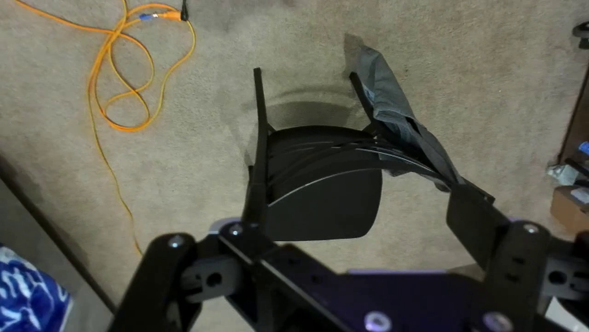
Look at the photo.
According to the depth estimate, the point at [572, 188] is 1.84 m from the camera.
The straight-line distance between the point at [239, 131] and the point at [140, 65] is 0.46 m.
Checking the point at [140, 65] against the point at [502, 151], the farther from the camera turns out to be the point at [502, 151].
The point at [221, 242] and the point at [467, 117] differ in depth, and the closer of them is the point at [221, 242].
